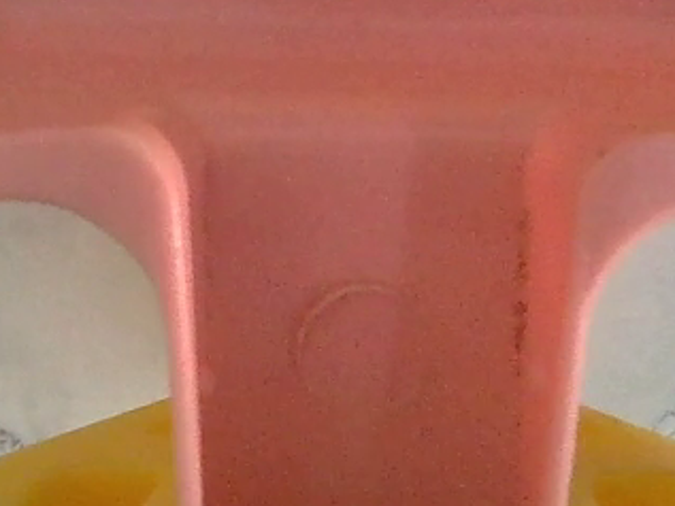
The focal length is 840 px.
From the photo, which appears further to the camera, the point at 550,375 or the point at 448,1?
the point at 448,1

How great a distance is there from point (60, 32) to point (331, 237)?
39mm

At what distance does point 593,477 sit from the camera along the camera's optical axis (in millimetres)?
73

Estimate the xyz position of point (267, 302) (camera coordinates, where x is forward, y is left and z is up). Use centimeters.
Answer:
(5.5, 0.5, -0.3)

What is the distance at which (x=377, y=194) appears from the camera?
2.10 inches

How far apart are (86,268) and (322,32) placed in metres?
0.038

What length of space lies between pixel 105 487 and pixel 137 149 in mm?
36

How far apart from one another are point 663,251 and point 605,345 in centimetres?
1.4

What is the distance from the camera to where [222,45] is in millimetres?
75

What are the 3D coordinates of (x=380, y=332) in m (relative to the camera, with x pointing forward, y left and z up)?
(0.056, -0.003, -0.005)

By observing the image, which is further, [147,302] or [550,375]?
[147,302]

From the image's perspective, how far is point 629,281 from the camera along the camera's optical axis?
9.9 centimetres

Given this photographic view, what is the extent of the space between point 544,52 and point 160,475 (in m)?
0.051

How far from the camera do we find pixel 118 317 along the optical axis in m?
0.098

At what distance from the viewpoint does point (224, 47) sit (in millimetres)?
75

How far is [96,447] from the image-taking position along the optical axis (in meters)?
0.078

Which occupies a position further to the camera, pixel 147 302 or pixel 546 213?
pixel 147 302

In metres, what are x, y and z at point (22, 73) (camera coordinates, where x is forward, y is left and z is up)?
(0.069, 0.026, 0.015)

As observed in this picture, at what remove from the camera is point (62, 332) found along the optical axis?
9.9 cm

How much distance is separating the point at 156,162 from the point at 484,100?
25 millimetres

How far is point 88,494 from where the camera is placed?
0.243ft
